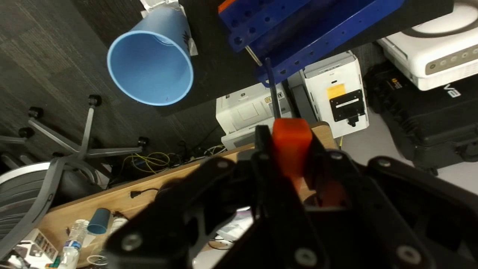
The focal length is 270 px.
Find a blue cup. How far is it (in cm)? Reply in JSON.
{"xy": [150, 66], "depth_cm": 34.3}
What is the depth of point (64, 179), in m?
1.25
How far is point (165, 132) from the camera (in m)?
1.69
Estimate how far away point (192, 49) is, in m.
0.40
